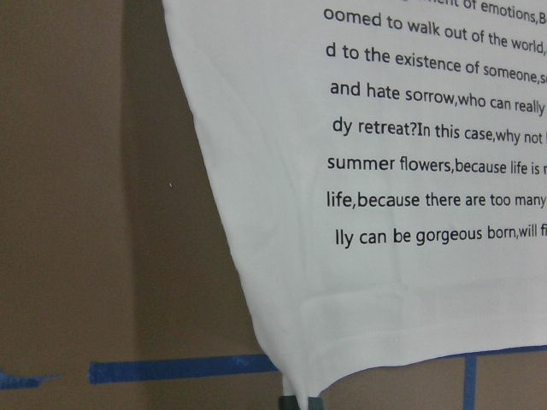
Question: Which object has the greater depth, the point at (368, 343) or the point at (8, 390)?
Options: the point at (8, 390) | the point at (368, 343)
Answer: the point at (368, 343)

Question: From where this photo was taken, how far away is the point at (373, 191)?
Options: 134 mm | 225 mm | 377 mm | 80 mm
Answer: 225 mm

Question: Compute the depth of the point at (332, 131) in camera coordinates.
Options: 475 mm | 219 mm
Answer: 219 mm

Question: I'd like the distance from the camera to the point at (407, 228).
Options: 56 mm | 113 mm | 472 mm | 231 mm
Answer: 231 mm

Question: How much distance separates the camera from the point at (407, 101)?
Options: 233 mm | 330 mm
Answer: 233 mm

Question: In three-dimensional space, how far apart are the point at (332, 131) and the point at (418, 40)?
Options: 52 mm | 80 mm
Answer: 80 mm

